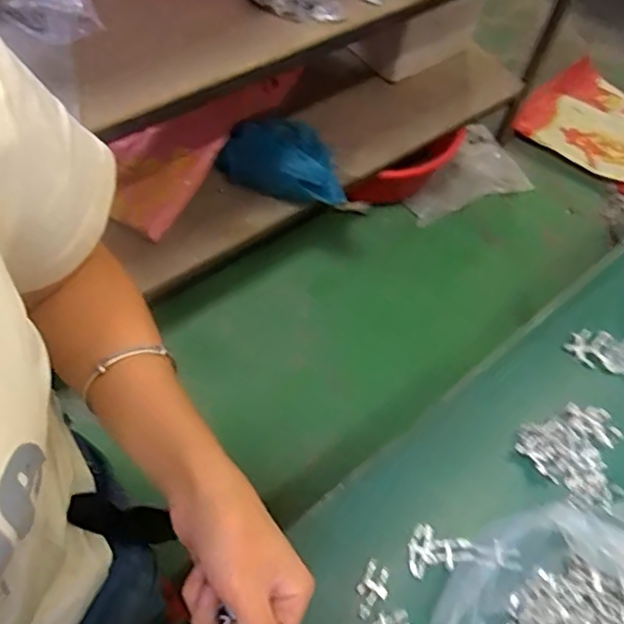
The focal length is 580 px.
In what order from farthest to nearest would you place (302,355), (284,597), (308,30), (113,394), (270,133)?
1. (302,355)
2. (270,133)
3. (308,30)
4. (113,394)
5. (284,597)

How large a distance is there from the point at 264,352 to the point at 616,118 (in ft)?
4.138

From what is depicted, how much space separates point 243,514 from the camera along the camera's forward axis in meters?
0.305

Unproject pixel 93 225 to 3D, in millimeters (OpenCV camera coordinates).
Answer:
(-133, -52, 352)

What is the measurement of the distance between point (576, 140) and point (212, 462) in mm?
1692

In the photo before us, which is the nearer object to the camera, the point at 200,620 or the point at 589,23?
the point at 200,620

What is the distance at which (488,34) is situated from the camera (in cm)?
190.6

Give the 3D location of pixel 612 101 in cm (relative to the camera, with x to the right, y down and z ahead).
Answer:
(90.1, -63.2, 174.8)

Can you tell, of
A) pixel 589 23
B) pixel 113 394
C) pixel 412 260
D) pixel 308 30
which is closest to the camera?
pixel 113 394

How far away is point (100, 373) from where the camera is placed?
0.362 meters

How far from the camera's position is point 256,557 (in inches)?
11.46

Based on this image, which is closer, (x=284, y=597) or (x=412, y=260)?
(x=284, y=597)

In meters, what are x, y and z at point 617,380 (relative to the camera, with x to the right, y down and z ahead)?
(0.252, 0.057, 0.478)

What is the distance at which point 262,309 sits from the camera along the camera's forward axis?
137.2 cm

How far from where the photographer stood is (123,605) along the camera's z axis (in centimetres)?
47.8

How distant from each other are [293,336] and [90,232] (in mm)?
1010

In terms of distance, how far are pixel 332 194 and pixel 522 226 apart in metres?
0.703

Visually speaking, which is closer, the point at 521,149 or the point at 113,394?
the point at 113,394

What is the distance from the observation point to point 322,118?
132.8 centimetres

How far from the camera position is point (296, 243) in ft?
4.789

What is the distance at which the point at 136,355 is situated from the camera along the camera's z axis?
368 mm

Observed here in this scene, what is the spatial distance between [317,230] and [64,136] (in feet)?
3.881

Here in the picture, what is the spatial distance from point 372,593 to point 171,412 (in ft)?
0.579
